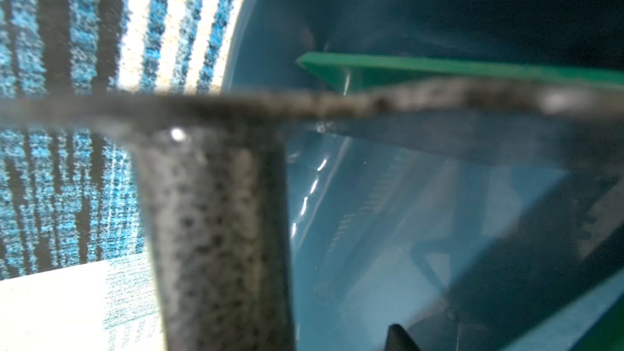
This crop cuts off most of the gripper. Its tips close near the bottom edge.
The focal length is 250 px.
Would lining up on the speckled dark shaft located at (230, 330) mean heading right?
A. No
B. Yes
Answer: A
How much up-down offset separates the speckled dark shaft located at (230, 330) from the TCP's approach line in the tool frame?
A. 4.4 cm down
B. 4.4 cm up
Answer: B
